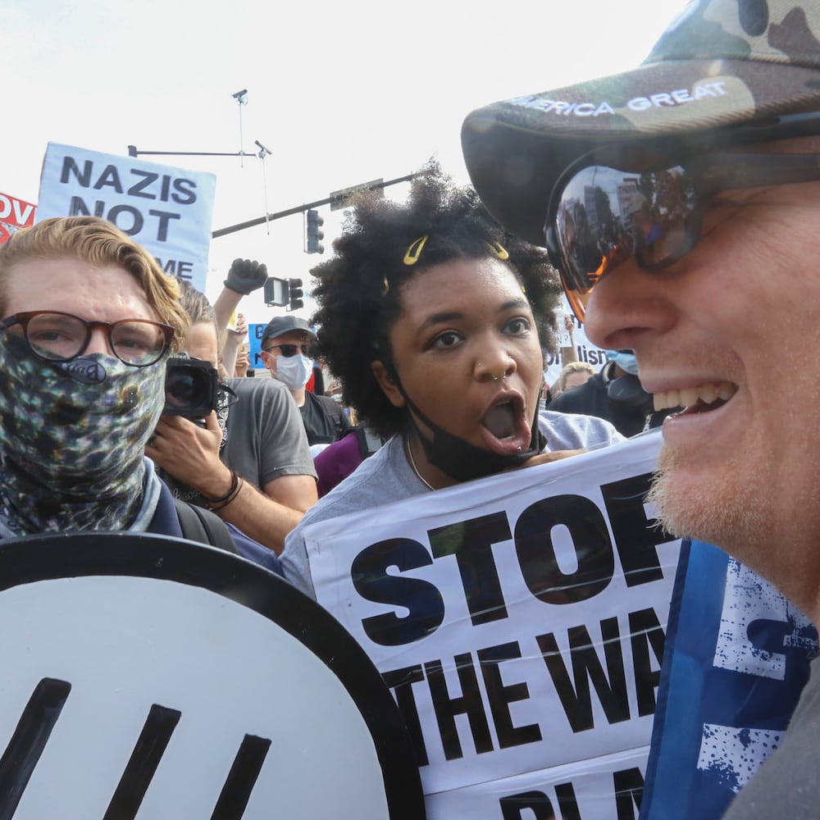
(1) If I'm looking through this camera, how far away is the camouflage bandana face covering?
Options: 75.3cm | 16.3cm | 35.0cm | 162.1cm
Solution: 75.3cm
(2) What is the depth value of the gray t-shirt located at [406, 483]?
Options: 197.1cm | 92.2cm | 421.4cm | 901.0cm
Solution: 92.2cm
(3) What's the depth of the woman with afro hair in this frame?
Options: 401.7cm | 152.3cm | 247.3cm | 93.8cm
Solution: 93.8cm
